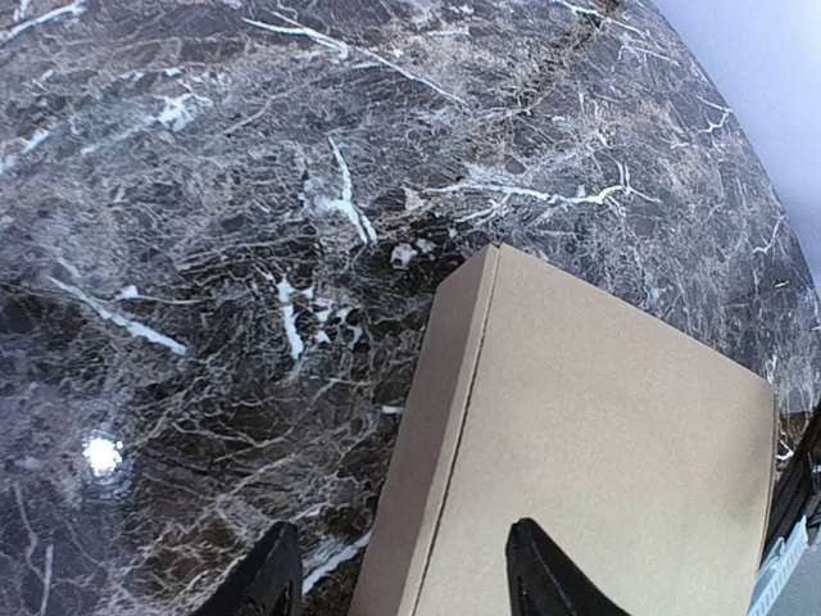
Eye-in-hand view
Is the gripper lined up with the cardboard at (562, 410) to within 0.03 m? Answer yes or no.
Answer:
no
Tell me the along-axis distance from the gripper's tips to the cardboard. Round it. Use a full sentence.
Answer:
The along-axis distance from the fingertips to the cardboard works out to 0.08 m.
